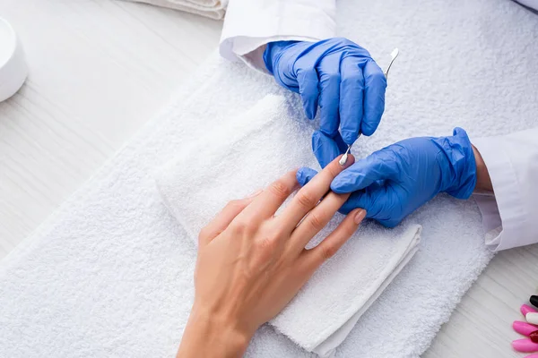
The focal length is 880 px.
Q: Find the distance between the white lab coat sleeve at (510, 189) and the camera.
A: Somewhere near 96.4 centimeters.
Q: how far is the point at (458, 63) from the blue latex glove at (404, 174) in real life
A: I get 20.4 centimeters.
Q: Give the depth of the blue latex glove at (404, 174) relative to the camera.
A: Roughly 92.0 centimeters.
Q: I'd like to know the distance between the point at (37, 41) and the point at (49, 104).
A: The distance is about 8.3 centimeters.
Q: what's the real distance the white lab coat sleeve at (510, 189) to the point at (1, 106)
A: ~58.6 centimeters
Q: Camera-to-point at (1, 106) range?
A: Roughly 102.4 centimeters from the viewpoint.
